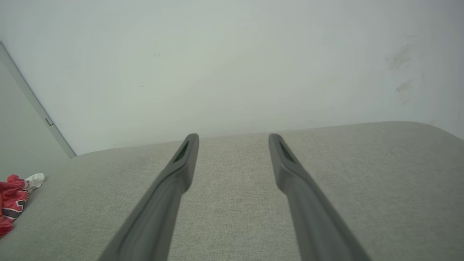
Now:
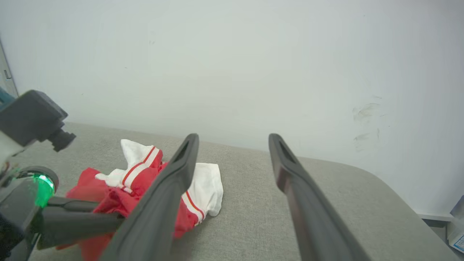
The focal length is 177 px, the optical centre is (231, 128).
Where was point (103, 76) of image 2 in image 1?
[125, 100]
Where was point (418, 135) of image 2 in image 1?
out of view
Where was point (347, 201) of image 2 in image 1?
[404, 161]
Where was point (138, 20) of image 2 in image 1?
[139, 37]
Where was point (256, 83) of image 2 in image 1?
[269, 62]
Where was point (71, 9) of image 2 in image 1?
[80, 48]
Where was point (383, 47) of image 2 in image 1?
out of view
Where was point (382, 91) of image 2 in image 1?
[416, 27]
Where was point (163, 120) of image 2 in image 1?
[189, 125]
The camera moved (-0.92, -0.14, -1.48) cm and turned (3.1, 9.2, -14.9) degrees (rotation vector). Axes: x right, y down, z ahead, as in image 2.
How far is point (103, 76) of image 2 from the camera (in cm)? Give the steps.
Match in image 1: (125, 100)
Lens distortion: small
Without the rotation = (125, 100) rotated by (-3.1, -9.2, 14.9) degrees = (95, 74)
Disparity in x = 95 - 103 = -8 px, too small to triangulate
Depth by eye ≈ 63.4 cm
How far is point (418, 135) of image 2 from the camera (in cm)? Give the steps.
Match in image 1: out of view, so can't triangulate
Depth by eye ≈ 60.2 cm
